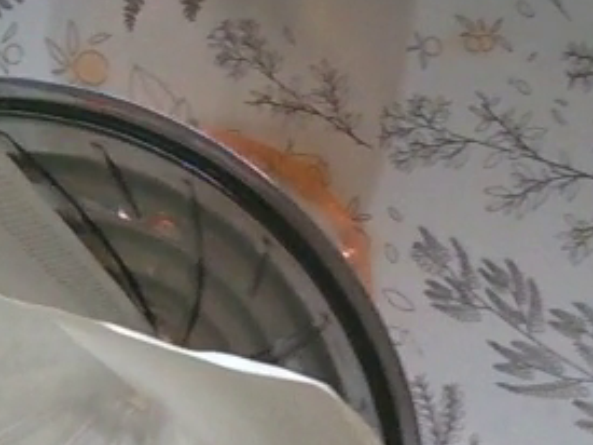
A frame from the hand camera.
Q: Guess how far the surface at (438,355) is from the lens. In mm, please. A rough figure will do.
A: 264
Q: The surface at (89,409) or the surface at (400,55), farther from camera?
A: surface at (400,55)
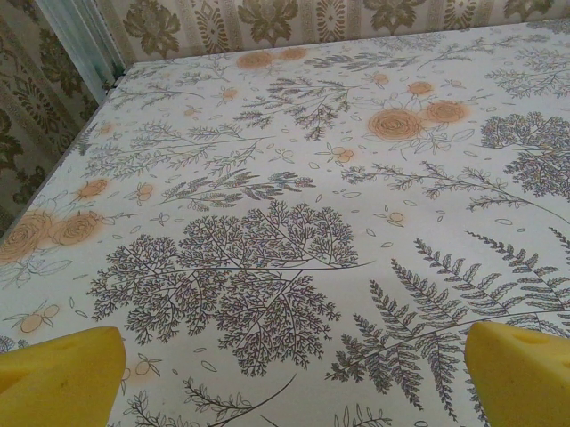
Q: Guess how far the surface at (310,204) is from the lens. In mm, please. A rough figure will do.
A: 223
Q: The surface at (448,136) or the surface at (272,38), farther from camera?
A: surface at (272,38)
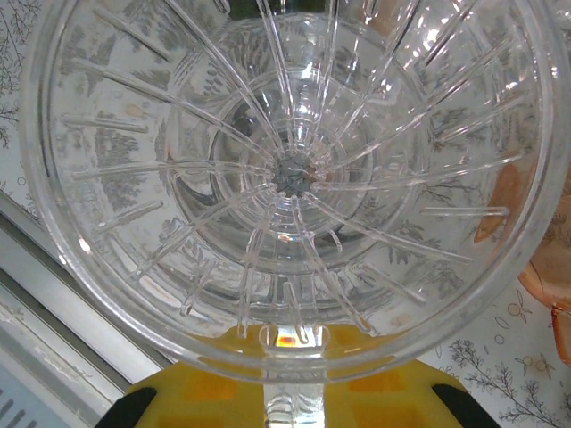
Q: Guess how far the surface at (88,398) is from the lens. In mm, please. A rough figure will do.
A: 239
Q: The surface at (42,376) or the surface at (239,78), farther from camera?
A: surface at (42,376)
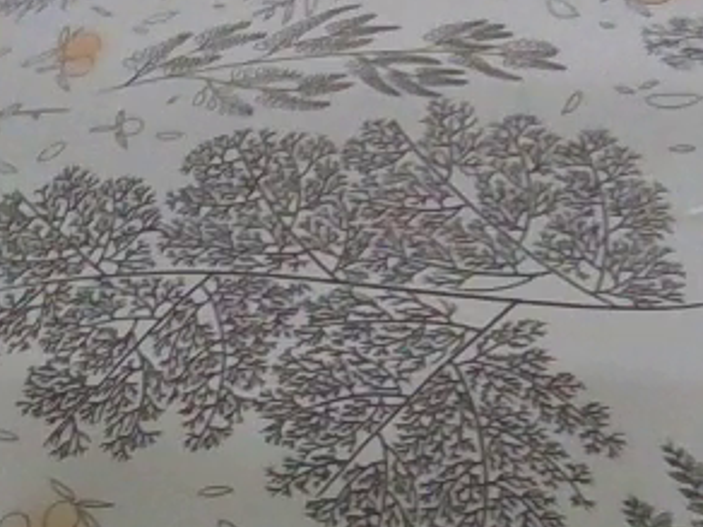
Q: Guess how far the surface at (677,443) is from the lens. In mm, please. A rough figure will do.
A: 163
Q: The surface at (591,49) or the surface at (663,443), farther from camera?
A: surface at (591,49)
